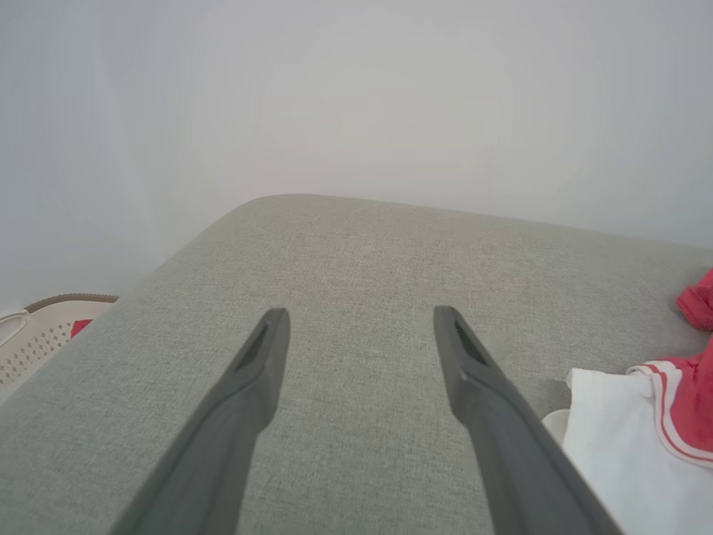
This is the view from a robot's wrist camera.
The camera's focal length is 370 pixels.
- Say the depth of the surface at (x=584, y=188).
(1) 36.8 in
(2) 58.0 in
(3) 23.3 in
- 3
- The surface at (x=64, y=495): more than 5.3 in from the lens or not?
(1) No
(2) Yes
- 2
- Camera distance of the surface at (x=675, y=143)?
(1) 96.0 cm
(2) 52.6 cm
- 2
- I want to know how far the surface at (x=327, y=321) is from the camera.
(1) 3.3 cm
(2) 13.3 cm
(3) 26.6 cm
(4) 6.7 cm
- 3
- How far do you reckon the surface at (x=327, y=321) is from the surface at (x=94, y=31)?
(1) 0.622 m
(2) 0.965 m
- 1
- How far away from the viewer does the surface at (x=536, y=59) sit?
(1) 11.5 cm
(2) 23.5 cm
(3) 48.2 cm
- 3
